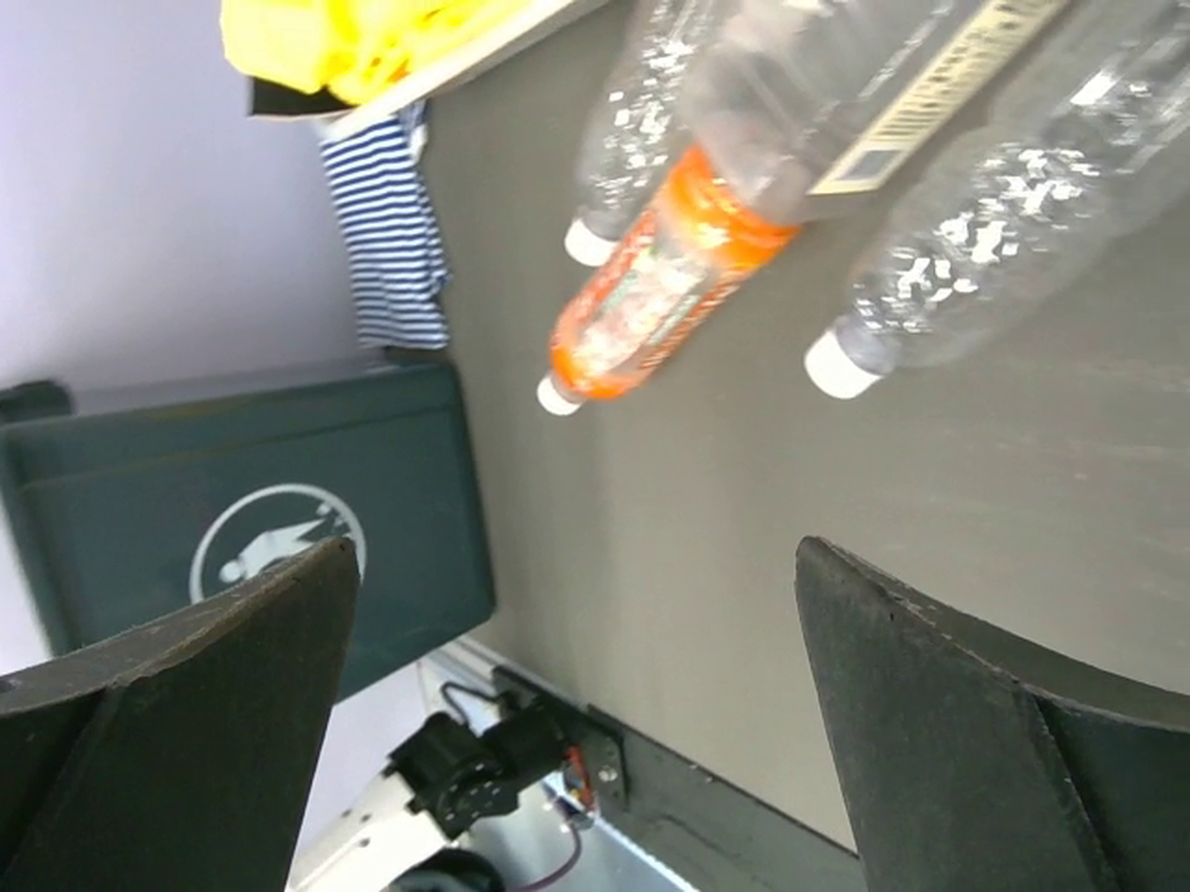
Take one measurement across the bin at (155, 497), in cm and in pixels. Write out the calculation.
Real size ~ 34.9 cm
Edges: (19, 551), (483, 523)
Apparent size = sqrt((483 - 19)**2 + (551 - 523)**2) = 465 px
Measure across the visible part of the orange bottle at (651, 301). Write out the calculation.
Real size ~ 5.7 cm
Edges: (605, 264), (689, 332)
Apparent size = sqrt((689 - 605)**2 + (332 - 264)**2) = 108 px
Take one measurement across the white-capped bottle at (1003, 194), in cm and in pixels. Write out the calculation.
Real size ~ 6.4 cm
Edges: (954, 145), (1081, 272)
Apparent size = sqrt((1081 - 954)**2 + (272 - 145)**2) = 180 px
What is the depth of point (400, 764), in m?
0.600
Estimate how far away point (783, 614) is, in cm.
43.6
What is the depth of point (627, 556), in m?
0.540
